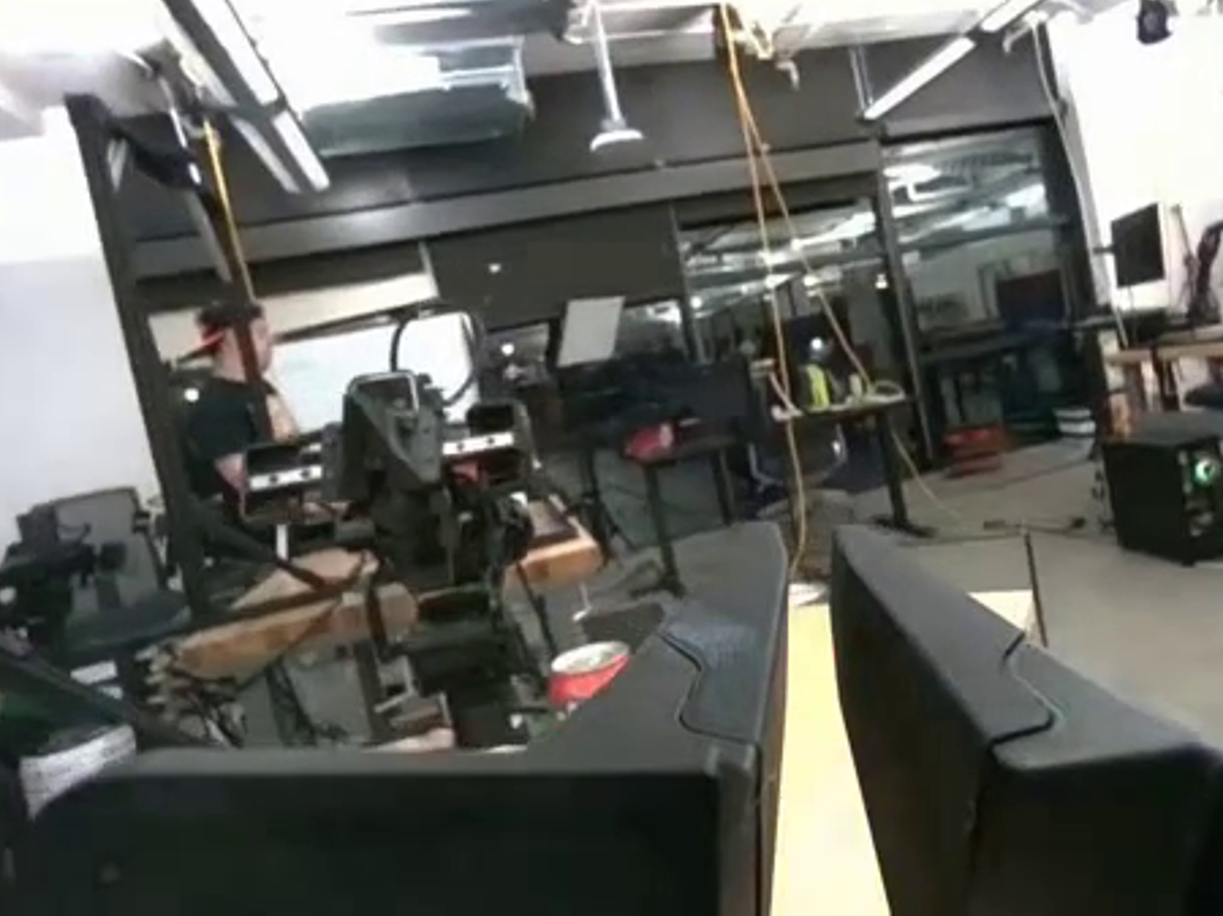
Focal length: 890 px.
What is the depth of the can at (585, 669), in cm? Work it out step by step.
Actual size ≈ 6.1 cm
Edge pixels: (550, 690), (627, 644)
Apparent size = √((627 - 550)² + (690 - 644)²) = 90 px
Depth = focal length × actual size / apparent size = 890 × 6.1 / 90 = 60.3 cm
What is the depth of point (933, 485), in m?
5.116
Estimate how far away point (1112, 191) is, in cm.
477.5
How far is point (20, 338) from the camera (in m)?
3.229
